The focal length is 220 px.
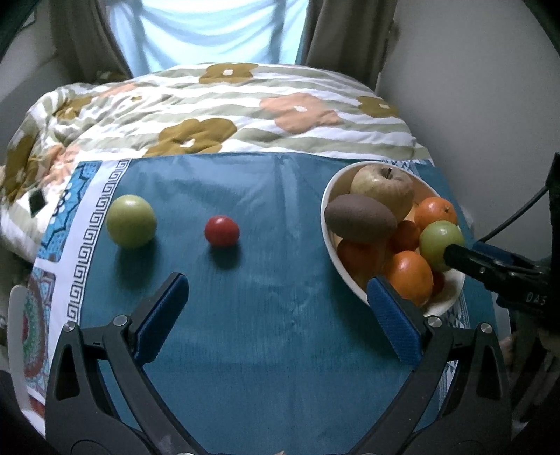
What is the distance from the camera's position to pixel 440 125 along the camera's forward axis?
0.708 meters

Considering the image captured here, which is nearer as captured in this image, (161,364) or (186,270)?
(161,364)

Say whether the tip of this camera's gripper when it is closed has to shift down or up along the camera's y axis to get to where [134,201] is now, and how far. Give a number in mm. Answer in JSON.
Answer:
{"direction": "up", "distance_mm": 47}

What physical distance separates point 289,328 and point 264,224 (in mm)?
109

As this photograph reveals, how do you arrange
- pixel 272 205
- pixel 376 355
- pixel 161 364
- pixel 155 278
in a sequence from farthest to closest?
pixel 272 205
pixel 155 278
pixel 376 355
pixel 161 364

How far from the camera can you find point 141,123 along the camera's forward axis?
626 millimetres

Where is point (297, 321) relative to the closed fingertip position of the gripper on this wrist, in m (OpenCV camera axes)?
(0.017, 0.060, 0.042)

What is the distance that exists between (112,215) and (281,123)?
1.965ft

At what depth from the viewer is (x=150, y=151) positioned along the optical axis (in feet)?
1.813

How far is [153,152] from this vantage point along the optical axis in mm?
549

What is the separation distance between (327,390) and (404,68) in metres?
1.354

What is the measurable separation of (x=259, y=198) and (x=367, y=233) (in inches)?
5.08

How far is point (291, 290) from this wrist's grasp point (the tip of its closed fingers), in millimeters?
69

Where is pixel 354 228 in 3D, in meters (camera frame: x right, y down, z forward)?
(0.061, 0.011, 0.166)

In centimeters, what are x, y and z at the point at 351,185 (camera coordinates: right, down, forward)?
(7.8, -3.1, 22.0)

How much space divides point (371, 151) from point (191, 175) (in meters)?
0.565

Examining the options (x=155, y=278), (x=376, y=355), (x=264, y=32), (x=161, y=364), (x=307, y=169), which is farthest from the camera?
(x=264, y=32)

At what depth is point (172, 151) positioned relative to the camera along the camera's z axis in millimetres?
549

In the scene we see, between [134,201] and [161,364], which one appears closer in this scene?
[161,364]

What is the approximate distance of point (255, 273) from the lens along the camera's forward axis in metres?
0.196

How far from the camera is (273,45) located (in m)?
1.089

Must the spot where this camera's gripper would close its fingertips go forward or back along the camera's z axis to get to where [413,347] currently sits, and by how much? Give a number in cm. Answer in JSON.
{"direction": "back", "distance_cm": 7.4}

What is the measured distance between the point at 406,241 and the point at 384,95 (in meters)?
1.277

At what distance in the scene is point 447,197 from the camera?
0.279 m

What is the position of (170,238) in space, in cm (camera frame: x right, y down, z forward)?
(-11.4, 2.5, 20.6)

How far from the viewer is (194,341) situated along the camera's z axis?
0.153 metres
